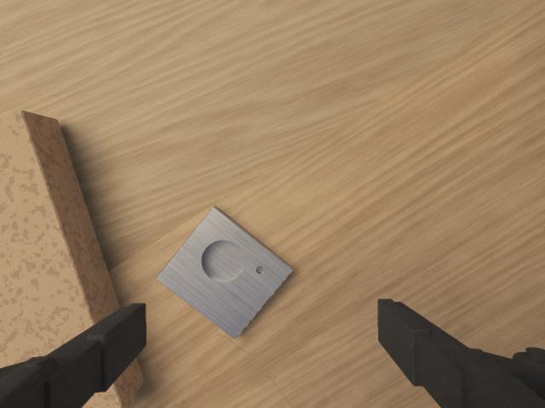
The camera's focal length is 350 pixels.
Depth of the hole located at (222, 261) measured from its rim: 0.7 cm
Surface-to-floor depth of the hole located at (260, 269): 0.5 cm
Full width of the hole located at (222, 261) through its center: 2.8 cm
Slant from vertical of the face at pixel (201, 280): 90°
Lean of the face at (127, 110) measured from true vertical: 90°
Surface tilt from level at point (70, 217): 90°
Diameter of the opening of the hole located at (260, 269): 0.5 cm
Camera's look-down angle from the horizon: 85°
